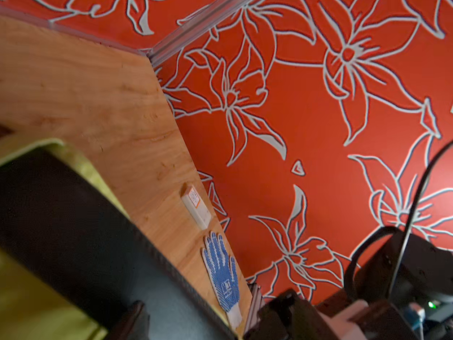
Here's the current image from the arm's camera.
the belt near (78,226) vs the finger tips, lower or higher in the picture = higher
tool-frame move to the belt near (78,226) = 2in left, 1in up and 1in forward
